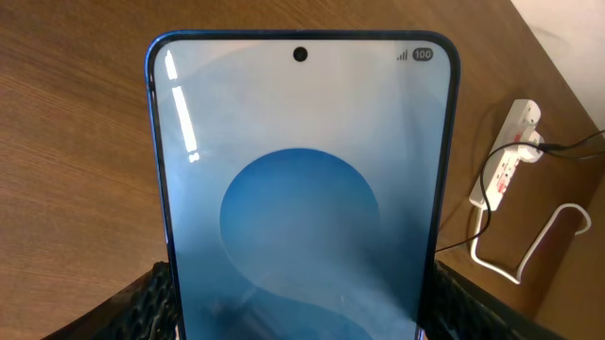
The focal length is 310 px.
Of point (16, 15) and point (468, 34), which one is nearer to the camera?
point (16, 15)

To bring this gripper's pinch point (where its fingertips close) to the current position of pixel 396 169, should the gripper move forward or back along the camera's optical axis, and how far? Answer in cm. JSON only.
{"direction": "back", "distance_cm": 1.7}

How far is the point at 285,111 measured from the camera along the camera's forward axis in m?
0.074

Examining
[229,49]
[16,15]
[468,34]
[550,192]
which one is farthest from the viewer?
[550,192]

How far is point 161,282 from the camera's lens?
81mm

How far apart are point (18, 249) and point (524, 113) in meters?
0.719

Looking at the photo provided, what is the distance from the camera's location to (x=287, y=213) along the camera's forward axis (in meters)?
0.082

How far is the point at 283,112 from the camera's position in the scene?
74 millimetres

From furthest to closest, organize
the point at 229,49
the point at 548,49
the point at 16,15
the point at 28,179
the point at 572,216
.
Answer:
the point at 572,216
the point at 548,49
the point at 28,179
the point at 16,15
the point at 229,49

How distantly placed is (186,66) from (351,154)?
0.044 metres

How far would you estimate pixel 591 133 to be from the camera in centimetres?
71.3

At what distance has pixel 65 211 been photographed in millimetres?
284

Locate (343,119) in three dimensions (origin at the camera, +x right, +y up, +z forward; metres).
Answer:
(0.010, 0.013, 0.075)

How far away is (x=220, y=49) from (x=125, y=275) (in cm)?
33.0

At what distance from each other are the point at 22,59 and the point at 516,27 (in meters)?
0.668

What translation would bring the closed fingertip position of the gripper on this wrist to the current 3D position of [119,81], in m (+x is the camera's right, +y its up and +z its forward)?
(-0.168, 0.116, 0.186)

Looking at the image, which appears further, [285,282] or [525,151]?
[525,151]

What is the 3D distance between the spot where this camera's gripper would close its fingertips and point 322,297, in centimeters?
1.0

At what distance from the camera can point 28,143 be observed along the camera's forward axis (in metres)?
0.261

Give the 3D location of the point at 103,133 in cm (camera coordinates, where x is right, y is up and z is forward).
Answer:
(-18.6, 3.5, 28.4)

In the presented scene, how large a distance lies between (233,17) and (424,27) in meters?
0.273

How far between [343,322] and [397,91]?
6.7cm

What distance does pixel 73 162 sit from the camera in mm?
278

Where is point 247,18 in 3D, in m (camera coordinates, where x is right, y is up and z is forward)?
(-0.058, 0.160, 0.320)

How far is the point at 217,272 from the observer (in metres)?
0.086

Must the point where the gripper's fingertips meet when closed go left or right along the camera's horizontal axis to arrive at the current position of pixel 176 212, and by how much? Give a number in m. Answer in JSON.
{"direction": "left", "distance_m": 0.033}
